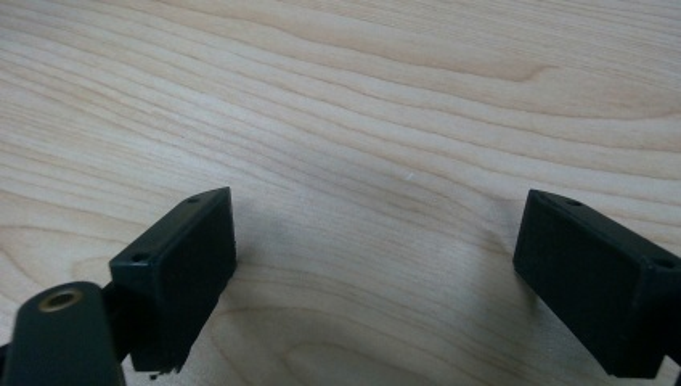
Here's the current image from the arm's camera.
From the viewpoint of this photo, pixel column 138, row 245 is 6.4 cm away.
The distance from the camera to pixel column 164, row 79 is 13.5 cm.
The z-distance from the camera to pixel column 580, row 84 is 13.2 cm.
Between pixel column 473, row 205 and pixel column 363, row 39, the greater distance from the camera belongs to pixel column 363, row 39.
